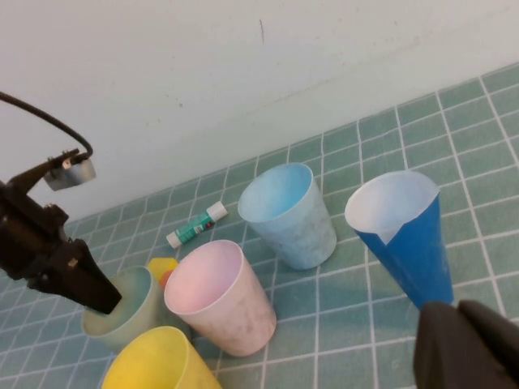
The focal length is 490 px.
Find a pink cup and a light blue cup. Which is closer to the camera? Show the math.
Pink cup: at (240, 312), depth ≈ 40.9 cm
Light blue cup: at (281, 204), depth ≈ 50.6 cm
Depths: 40.9 < 50.6
Closer: pink cup
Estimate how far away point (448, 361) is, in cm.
8.5
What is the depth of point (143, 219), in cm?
74.2
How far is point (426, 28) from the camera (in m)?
0.560
